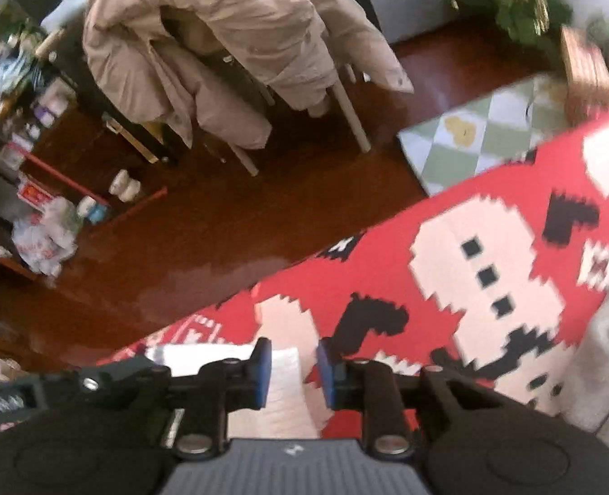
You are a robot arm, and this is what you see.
### how far is the point at (221, 375) from the point at (469, 6) in real life
Measure in centimetres. No need to be exact.
131

### Judge whether the point at (351, 54) lies more than 100 cm away from the camera. (Y/N)
N.

### Camera-wise, the point at (221, 375) or the point at (469, 6), which is closer?
point at (221, 375)

### i need the depth for the point at (168, 305)
Measure in centimetres. No need to be exact.
96

### For this image, determine the depth of the point at (203, 200). Measure in centimetres. No need to be exact.
110

